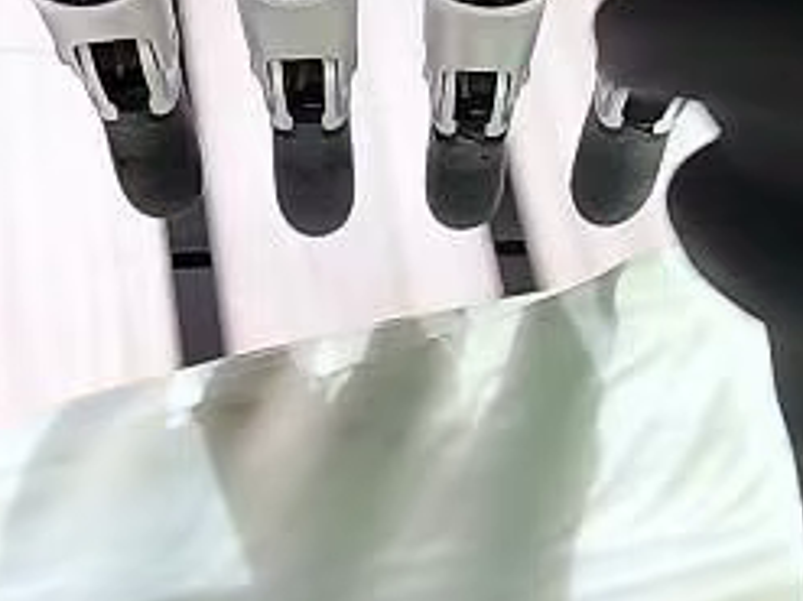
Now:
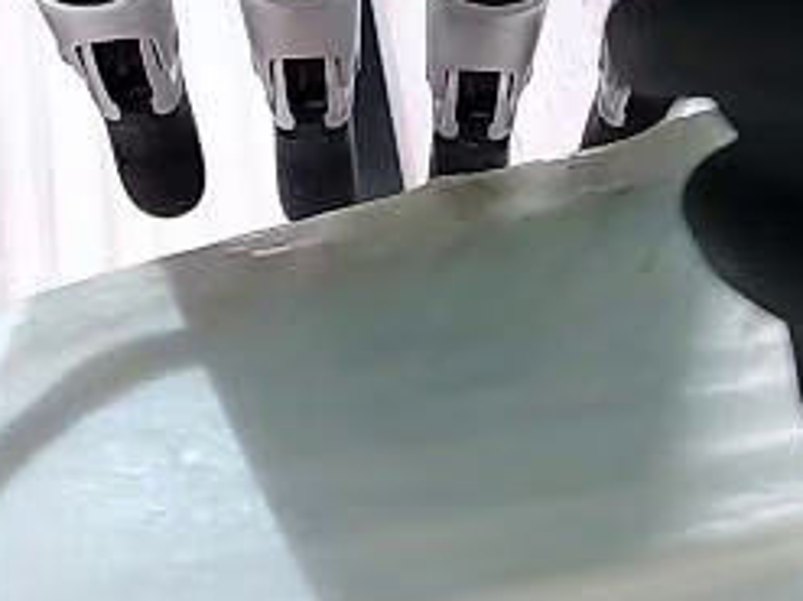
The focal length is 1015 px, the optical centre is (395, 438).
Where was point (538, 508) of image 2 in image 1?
out of view
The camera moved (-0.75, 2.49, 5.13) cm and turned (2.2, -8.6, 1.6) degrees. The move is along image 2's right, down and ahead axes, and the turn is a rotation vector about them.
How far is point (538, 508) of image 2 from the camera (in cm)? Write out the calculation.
Same point in image 1: out of view, so can't triangulate
Depth by eye ≈ 10.3 cm
